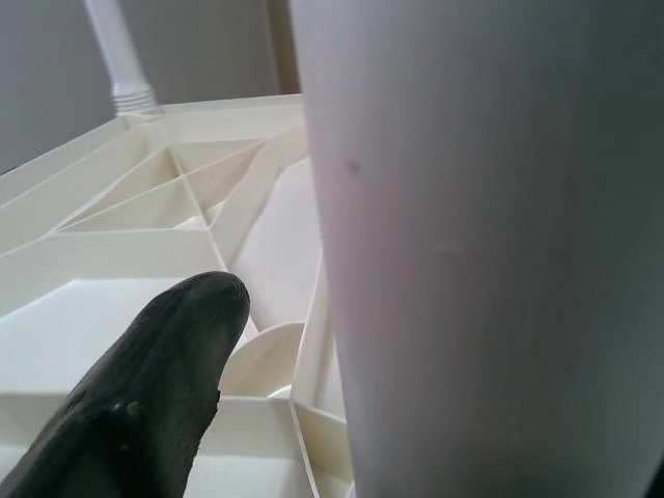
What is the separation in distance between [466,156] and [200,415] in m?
0.058

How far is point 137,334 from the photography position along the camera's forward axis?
0.208 feet

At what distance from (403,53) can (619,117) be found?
0.071 ft

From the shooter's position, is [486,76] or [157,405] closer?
[486,76]

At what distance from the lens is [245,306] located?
0.317ft

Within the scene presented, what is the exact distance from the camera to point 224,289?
85mm

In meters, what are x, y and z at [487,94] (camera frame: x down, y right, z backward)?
(-0.015, 0.015, -0.041)

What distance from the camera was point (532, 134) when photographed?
42 millimetres

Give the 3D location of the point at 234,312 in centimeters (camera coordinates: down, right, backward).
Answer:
(1.5, -2.0, -9.0)

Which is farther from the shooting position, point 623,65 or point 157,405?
point 157,405

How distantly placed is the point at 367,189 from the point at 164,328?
4.0 centimetres

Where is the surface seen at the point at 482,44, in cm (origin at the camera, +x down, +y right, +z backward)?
(-1.9, 1.5, -4.0)

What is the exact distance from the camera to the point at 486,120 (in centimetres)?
4.2

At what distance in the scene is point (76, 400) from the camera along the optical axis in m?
0.056

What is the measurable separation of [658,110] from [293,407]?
105 mm

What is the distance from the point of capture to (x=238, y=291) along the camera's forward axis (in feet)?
0.303

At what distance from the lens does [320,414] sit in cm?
11.3

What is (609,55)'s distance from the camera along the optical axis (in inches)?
1.50
